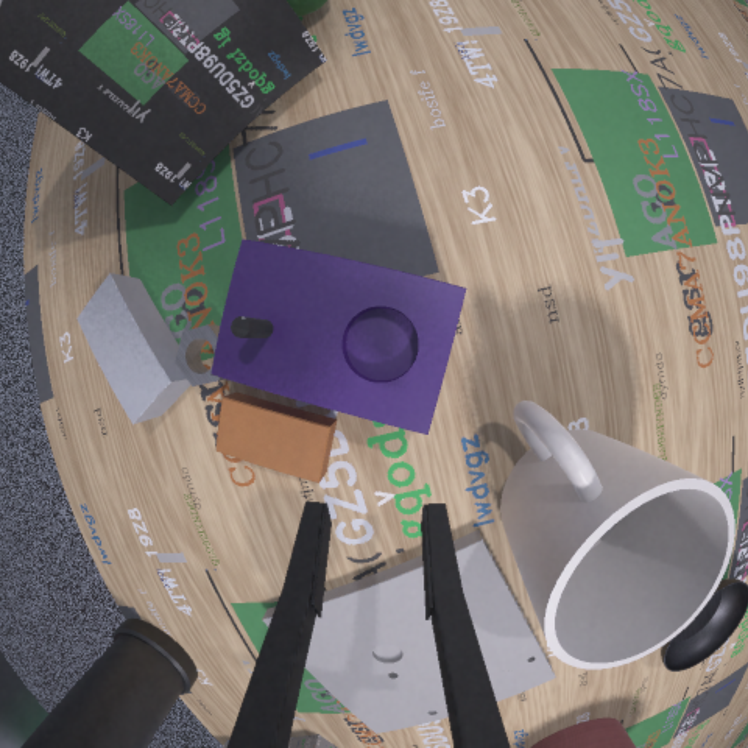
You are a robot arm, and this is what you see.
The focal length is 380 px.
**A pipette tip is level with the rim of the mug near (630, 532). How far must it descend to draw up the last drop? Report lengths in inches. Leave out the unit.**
3.6

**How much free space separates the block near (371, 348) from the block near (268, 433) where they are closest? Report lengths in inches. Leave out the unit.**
0.6

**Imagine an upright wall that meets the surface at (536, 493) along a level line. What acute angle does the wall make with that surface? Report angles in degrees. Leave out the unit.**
2

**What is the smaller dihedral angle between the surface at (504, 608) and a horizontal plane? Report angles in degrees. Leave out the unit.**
0

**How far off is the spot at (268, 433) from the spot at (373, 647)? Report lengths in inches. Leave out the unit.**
6.5

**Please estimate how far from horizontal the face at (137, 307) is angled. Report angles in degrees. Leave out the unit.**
89

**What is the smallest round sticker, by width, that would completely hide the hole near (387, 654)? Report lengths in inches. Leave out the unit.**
0.8

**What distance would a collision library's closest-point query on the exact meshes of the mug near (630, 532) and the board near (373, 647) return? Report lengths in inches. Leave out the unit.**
0.5

